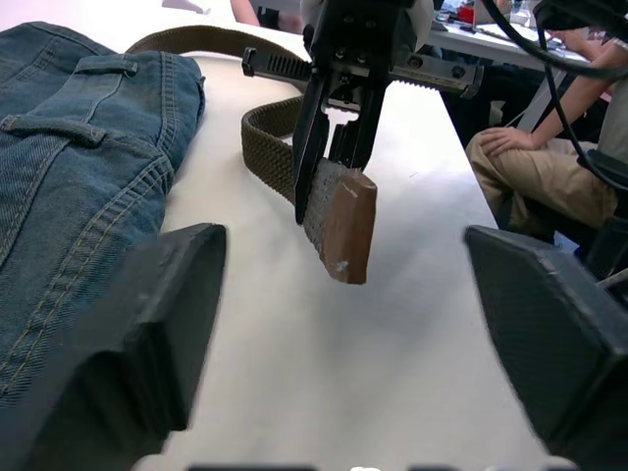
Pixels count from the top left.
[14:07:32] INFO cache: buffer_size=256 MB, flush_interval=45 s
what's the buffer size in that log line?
256 MB
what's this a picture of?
a robot gripper holding the end of a woven belt over a white table, with a pair of jeans lying next to it.
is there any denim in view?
yes, on the left
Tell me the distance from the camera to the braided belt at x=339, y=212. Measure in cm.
13.4 cm
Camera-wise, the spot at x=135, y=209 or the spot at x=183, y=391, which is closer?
the spot at x=183, y=391
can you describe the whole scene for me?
a black gripper is pinching the brown-tipped end of a greenish woven belt above a white table, with blue jeans on the left. two dark, blurry gripper fingers frame the view close to the camera. in the background there are people sitting, some cables and another table with stuff on it.
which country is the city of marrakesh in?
morocco
